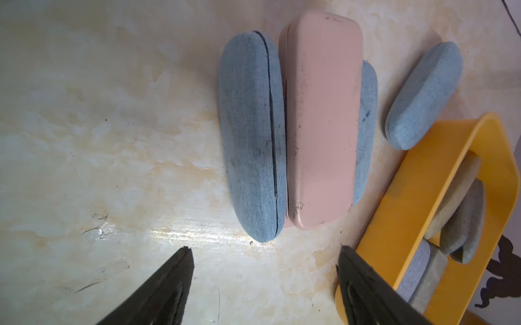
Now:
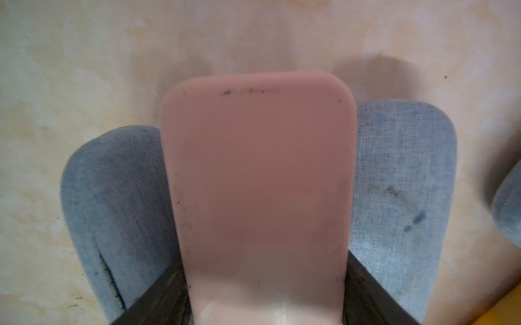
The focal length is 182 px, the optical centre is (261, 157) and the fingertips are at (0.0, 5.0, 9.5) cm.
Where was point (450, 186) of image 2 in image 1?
[376, 100]
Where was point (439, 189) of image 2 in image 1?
[374, 100]
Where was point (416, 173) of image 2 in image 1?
[366, 90]
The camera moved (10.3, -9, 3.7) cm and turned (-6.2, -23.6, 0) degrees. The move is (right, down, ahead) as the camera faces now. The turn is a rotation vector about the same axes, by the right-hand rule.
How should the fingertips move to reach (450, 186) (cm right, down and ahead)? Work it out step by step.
In image 1: (376, 100)
Lens distortion: small
With the camera's turn undone = (376, 100) rotated by (6.2, 23.6, 0) degrees = (544, 40)
Disparity in y = 40 - 186 = -146 px
Pixels from centre = 40 - 157 = -117 px
Depth = (focal length * move down - pixels from centre * move ahead) / disparity = (182 * (-9) - (-117) * 3.7) / (-146) = (-1638 - (-432.9)) / (-146) = -1205.1 / (-146) = 8.3 cm
Right of the camera = (x - centre x) * depth / focal length = (450 - 261) * 8.3 / 182 = 8.6 cm
Down from the camera = (y - centre y) * depth / focal length = (186 - 157) * 8.3 / 182 = 1.3 cm
Offset = (right, down, depth) - fingertips = (8.6, 1.3, 8.3) - (0.0, 5.0, 9.5) = (8.6, -3.7, -1.2) cm
Between the fingers? no
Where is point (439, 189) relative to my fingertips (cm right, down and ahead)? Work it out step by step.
In image 1: (374, 100)
Lens distortion: small
With the camera's turn undone = (374, 100) rotated by (6.2, 23.6, 0) degrees = (539, 41)
Disparity in y = 41 - 189 = -148 px
Pixels from centre = 41 - 157 = -116 px
Depth = (focal length * move down - pixels from centre * move ahead) / disparity = (182 * (-9) - (-116) * 3.7) / (-148) = (-1638 - (-429.2)) / (-148) = -1208.8 / (-148) = 8.2 cm
Right of the camera = (x - centre x) * depth / focal length = (439 - 261) * 8.2 / 182 = 8.0 cm
Down from the camera = (y - centre y) * depth / focal length = (189 - 157) * 8.2 / 182 = 1.4 cm
Offset = (right, down, depth) - fingertips = (8.0, 1.4, 8.2) - (0.0, 5.0, 9.5) = (8.0, -3.6, -1.3) cm
Between the fingers? no
